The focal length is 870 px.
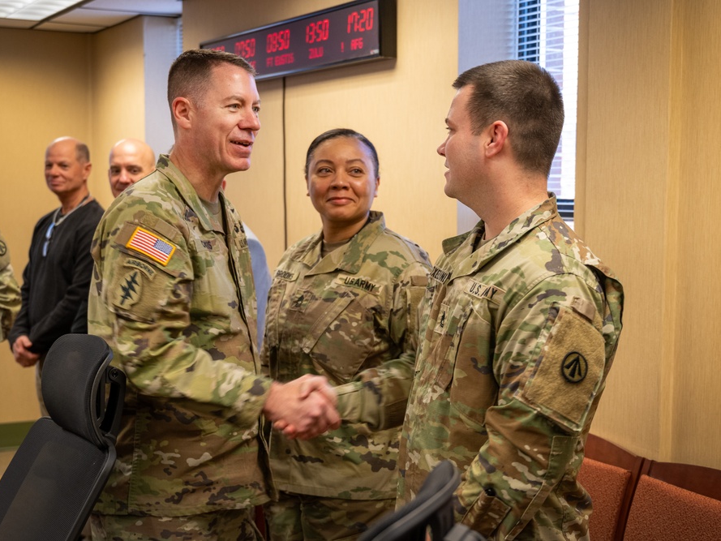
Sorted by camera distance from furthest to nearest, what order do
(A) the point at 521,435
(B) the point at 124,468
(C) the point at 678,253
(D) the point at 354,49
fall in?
(D) the point at 354,49 > (C) the point at 678,253 > (B) the point at 124,468 > (A) the point at 521,435

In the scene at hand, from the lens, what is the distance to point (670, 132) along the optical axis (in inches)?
98.9

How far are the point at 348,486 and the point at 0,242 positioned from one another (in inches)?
91.5

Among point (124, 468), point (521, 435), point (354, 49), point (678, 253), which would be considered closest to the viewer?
point (521, 435)

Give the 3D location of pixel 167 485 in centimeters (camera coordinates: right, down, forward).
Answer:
(-45, 50, 202)

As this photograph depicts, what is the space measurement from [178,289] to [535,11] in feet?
6.88

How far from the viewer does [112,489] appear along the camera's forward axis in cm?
202

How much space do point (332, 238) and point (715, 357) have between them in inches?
45.7

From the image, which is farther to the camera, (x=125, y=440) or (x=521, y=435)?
(x=125, y=440)

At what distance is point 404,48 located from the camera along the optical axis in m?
3.71

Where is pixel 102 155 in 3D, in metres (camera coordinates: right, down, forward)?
(-1.98, -0.89, 6.64)

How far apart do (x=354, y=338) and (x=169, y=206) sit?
2.27 ft

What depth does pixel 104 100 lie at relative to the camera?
659 cm

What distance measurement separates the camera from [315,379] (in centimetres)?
210

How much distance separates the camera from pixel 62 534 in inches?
61.3

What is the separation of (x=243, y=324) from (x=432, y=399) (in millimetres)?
603

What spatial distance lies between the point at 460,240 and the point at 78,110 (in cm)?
543

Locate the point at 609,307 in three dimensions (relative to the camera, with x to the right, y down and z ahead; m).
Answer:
(0.47, 0.07, 1.65)

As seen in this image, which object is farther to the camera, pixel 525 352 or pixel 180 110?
pixel 180 110

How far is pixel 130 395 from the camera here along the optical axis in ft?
6.62

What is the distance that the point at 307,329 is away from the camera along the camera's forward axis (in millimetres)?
2502

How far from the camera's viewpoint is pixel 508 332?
1.60 meters

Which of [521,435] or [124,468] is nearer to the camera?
[521,435]
